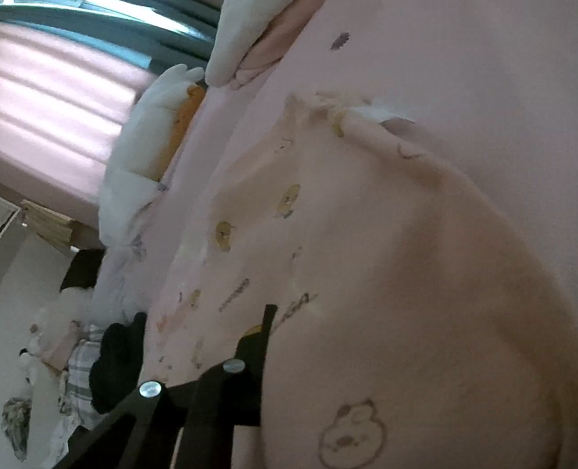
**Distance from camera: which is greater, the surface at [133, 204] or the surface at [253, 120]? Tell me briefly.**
The surface at [133, 204] is the more distant one.

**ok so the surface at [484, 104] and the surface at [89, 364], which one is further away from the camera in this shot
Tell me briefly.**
That's the surface at [89, 364].

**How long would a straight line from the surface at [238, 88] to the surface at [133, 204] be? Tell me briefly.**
I get 372 mm.

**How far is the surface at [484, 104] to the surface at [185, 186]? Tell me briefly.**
roughly 477 mm

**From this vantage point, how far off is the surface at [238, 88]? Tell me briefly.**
The camera is 360 mm from the surface at [238, 88].

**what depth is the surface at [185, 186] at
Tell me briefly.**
About 469 mm from the camera.

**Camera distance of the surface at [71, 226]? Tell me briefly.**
The depth is 1183 mm.

